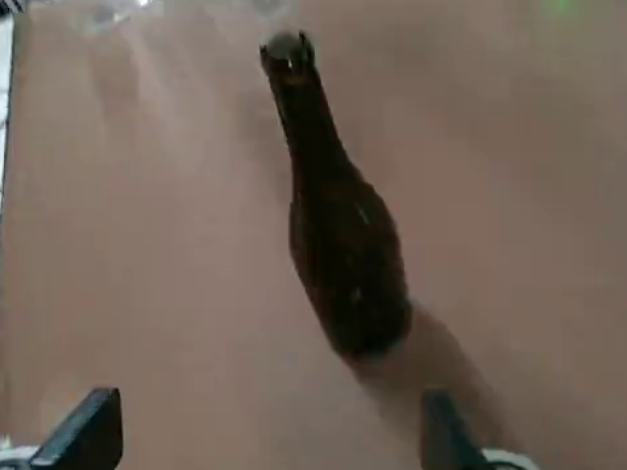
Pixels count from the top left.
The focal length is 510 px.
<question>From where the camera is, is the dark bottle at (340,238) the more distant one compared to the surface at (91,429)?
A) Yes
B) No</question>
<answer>A)</answer>
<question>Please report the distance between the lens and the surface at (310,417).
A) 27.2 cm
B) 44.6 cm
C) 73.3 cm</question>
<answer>B)</answer>
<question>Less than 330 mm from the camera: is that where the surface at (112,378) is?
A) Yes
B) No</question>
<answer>B)</answer>
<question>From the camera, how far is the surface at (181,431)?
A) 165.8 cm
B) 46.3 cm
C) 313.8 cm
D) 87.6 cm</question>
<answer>B)</answer>
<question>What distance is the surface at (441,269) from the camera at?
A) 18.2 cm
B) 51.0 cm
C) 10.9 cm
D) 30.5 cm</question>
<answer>B)</answer>
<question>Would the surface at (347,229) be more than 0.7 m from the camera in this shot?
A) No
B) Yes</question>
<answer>A)</answer>
